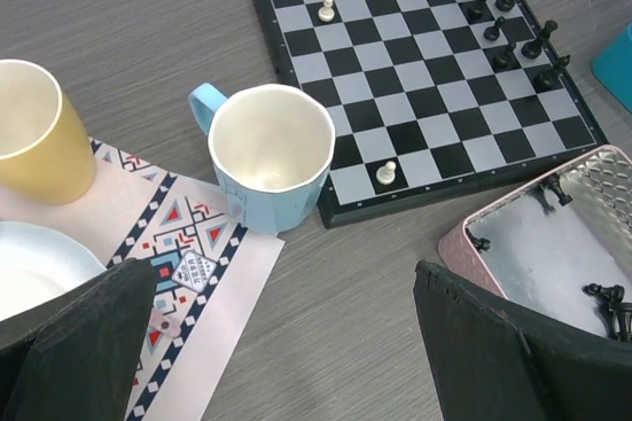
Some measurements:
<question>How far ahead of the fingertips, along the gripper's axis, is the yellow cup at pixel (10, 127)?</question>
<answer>198 mm</answer>
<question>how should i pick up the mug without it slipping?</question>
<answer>grip it firmly by the handle</answer>
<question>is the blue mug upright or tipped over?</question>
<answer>it's standing upright.</answer>
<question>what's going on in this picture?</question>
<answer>a gripper is over a wooden-looking table with a chessboard and pieces, a blue mug, a yellow cup, a white plate on a patterned paper, and a pink tray holding some black pieces.</answer>
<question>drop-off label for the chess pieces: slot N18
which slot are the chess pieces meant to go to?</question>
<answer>they should go to slot N18.</answer>
